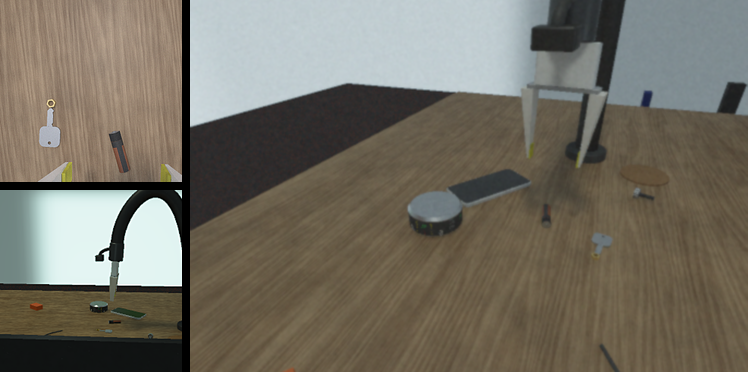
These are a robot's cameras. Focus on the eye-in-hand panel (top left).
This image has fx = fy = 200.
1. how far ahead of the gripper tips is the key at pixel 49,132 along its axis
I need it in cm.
10.6 centimeters.
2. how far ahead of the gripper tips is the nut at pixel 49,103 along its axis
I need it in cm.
10.9 centimeters.
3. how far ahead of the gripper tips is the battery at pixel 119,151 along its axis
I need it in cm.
9.3 centimeters.
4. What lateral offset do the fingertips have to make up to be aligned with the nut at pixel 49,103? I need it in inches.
3.4 inches left.
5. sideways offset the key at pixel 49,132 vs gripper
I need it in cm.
8.5 centimeters left.
